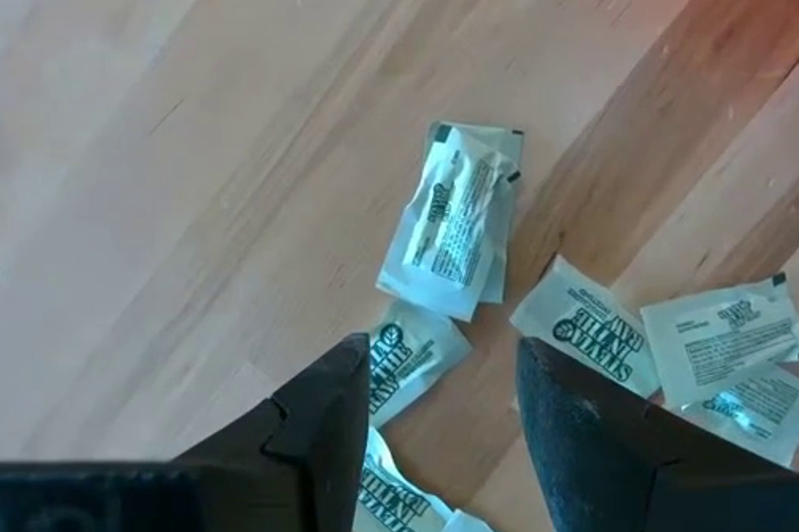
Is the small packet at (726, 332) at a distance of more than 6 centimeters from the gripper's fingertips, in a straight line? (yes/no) yes
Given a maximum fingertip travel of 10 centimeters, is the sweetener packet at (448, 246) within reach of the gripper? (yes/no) yes
